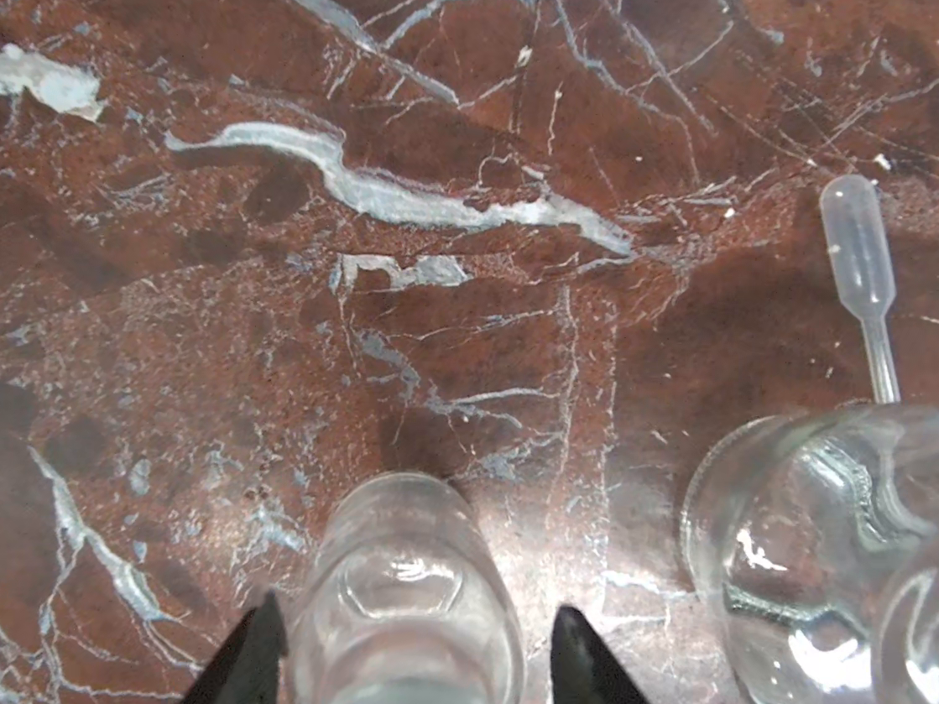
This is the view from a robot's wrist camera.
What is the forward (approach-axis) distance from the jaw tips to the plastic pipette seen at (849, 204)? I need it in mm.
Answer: 80
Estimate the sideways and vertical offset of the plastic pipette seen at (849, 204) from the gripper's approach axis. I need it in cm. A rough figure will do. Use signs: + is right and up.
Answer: [+11, +5]
